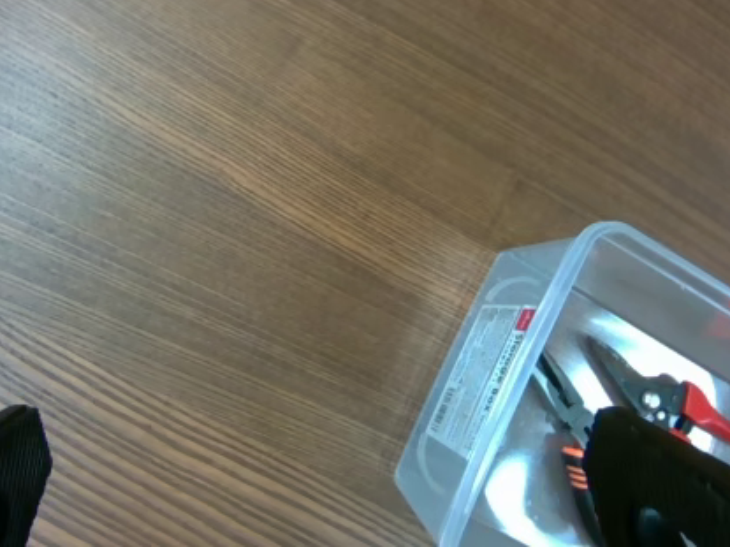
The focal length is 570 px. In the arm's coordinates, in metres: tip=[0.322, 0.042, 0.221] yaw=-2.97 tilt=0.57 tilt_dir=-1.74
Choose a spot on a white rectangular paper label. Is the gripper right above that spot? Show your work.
White rectangular paper label: pixel (502, 324)
Where the gripper would land: (230, 323)
Offset right in the picture ≈ 0.135 m
Offset up in the picture ≈ 0.003 m
Picture right, in the arm's axes = (cos(yaw), sin(yaw)) = (cos(-2.97), sin(-2.97)) = (-0.985, -0.171)
Picture up, in the arm's axes = (-sin(yaw), cos(yaw)) = (0.171, -0.985)
Move = offset right × picture right + offset up × picture up = 0.135 × (-0.985, -0.171) + 0.003 × (0.171, -0.985) = (-0.132, -0.026) m
New position = tip + move = (0.322, 0.042) + (-0.132, -0.026) = (0.190, 0.016) m
Distance to move = √((-0.132)² + (-0.026)²) = 0.135 m
Lined up (within 0.02 m)? 0.135 ≥ 0.02, so no
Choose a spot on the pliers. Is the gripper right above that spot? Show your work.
Pliers: pixel (669, 403)
Where the gripper would land: (230, 323)
Offset right in the picture ≈ 0.282 m
Offset up in the picture ≈ -0.053 m
Picture right, in the arm's axes = (cos(yaw), sin(yaw)) = (cos(-2.97), sin(-2.97)) = (-0.985, -0.171)
Picture up, in the arm's axes = (-sin(yaw), cos(yaw)) = (0.171, -0.985)
Move = offset right × picture right + offset up × picture up = 0.282 × (-0.985, -0.171) + (-0.053) × (0.171, -0.985) = (-0.287, 0.004) m
New position = tip + move = (0.322, 0.042) + (-0.287, 0.004) = (0.035, 0.046) m
Distance to move = √((-0.287)² + 0.004²) = 0.287 m
Lined up (within 0.02 m)? 0.287 ≥ 0.02, so no
